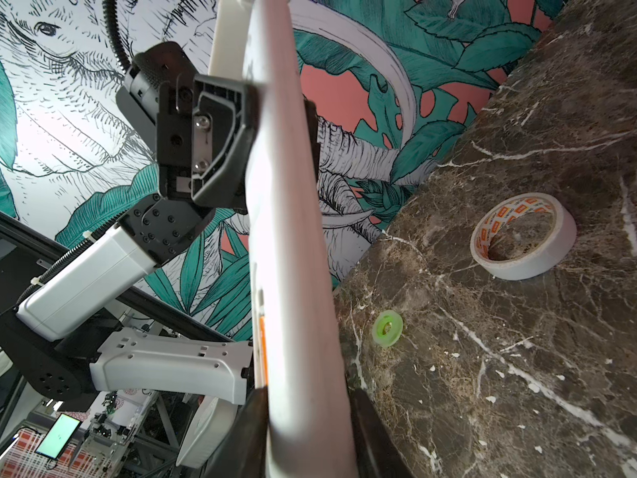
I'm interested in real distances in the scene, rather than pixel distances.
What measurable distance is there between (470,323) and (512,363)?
59mm

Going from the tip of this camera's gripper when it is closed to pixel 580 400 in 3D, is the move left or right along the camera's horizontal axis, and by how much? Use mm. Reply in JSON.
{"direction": "right", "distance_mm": 196}

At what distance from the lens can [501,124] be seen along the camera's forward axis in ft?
1.501

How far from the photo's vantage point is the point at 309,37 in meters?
0.517

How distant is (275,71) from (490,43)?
651mm

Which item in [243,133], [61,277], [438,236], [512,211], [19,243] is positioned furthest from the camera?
[19,243]

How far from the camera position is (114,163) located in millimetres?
550

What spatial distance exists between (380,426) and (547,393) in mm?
231

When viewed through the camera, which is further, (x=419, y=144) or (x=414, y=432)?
(x=419, y=144)

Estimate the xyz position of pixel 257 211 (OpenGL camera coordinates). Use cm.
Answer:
(-2.2, 0.9, -9.6)

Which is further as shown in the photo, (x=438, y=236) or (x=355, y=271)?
(x=355, y=271)

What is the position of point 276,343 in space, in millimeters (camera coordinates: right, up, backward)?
(-12, -28, -76)

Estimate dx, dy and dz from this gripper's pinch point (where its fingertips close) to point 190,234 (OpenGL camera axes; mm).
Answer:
(-116, 57, -157)

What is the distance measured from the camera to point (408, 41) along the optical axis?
0.537m

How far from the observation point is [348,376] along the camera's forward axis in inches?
16.71

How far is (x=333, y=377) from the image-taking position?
7.4 cm

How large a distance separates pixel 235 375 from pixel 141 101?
290 millimetres

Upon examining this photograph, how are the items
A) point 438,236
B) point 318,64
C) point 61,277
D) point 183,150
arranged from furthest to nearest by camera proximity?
point 318,64 → point 438,236 → point 61,277 → point 183,150

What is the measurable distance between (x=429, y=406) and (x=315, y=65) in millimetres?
555

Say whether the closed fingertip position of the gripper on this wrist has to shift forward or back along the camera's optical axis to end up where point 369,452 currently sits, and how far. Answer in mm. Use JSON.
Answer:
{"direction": "back", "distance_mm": 30}

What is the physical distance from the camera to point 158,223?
240 millimetres

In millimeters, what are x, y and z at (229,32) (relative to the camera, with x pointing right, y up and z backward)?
(-53, 114, -161)

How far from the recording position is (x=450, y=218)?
0.433m

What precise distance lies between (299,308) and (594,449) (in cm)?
24.4

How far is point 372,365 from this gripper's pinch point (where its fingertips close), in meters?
0.335

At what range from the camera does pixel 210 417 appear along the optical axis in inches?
25.38

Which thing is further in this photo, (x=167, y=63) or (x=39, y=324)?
(x=39, y=324)
